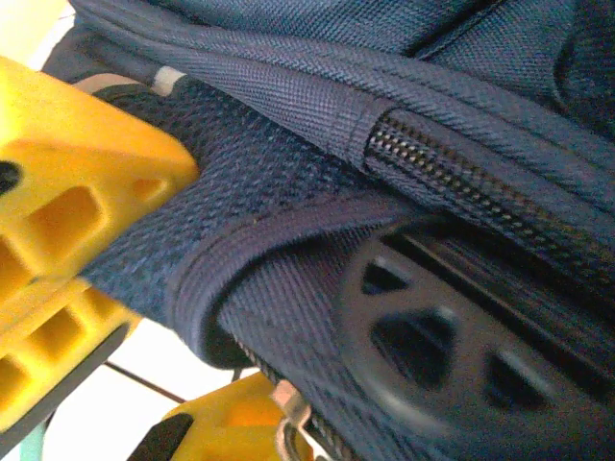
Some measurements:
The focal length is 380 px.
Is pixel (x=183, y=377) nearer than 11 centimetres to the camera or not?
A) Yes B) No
B) No
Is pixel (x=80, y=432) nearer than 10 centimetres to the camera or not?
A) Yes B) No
B) No
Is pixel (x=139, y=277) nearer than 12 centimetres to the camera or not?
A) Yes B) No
A) Yes
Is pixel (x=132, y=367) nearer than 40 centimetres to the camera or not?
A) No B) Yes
B) Yes
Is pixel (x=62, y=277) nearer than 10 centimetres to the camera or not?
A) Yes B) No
A) Yes
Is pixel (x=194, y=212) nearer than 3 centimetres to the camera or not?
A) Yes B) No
B) No
